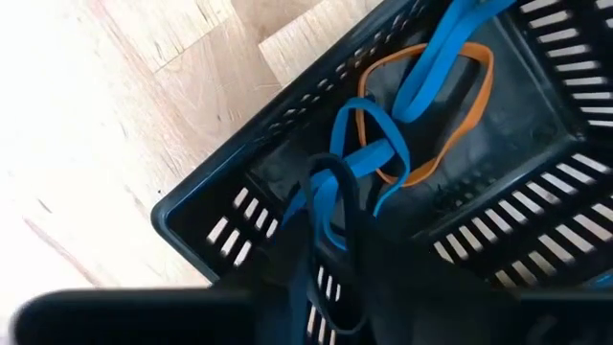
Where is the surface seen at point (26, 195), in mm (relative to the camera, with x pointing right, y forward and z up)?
(-145, 161, -12)

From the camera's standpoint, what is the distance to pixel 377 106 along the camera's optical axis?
0.125m

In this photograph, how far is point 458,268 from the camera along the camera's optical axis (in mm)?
67

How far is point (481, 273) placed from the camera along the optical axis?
0.410 feet

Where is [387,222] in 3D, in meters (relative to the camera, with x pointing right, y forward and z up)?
(0.040, 0.153, -0.025)

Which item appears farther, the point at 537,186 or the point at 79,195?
the point at 79,195

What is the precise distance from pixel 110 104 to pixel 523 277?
18.7cm

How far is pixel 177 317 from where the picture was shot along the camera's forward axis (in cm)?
3.5

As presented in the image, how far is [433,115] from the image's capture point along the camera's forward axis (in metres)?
0.135

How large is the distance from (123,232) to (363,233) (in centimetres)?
13.4

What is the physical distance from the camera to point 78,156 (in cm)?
15.2

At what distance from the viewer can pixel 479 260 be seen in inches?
5.09

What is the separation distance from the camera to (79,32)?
0.133 m

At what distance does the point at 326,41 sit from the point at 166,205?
89 mm

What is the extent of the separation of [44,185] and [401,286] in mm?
180

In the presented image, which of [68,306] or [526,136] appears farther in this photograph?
[526,136]

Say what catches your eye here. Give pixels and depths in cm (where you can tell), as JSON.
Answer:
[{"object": "twisted blue band", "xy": [384, 144]}, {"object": "black basket", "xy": [220, 220], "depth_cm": 12.2}, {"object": "orange band", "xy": [475, 105]}]

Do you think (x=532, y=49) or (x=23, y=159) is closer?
(x=532, y=49)
